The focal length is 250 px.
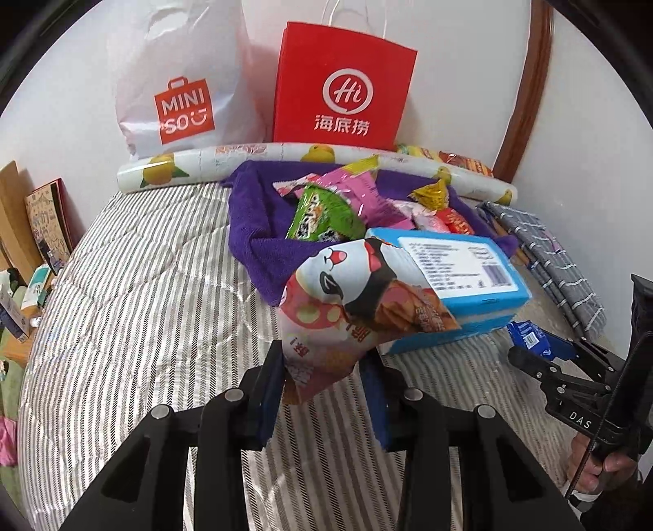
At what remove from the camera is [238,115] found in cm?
30.7

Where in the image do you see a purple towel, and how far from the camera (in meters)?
[253,221], 0.222 meters

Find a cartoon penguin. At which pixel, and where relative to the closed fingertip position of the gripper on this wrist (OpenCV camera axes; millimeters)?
(347, 302), offset (9, -28, -40)

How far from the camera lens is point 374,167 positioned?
261mm

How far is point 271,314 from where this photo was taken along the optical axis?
0.651ft

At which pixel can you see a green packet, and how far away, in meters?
(323, 217), 0.204 meters

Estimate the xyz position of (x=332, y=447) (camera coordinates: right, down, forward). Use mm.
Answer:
(6, 102, 132)

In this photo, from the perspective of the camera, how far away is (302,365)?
10.3cm

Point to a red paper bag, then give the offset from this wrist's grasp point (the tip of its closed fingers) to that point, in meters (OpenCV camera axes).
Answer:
(343,86), offset (0.034, -0.354, 0.182)

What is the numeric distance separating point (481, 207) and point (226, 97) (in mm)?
499

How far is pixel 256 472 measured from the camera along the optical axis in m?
0.11

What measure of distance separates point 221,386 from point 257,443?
0.10 m

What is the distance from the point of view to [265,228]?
22.8cm

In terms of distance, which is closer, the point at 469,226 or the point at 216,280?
the point at 216,280

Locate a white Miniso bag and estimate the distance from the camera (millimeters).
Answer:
(180, 94), 241 millimeters

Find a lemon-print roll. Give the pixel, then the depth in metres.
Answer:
(204, 163), 0.307 metres

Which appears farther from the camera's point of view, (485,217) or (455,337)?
(485,217)

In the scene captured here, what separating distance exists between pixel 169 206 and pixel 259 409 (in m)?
0.32

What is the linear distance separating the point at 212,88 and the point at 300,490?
448 mm

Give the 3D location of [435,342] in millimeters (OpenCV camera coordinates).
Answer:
(94, 49, 190)

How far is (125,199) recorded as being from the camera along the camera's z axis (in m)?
0.29

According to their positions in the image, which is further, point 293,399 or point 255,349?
point 255,349

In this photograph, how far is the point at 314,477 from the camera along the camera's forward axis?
118mm
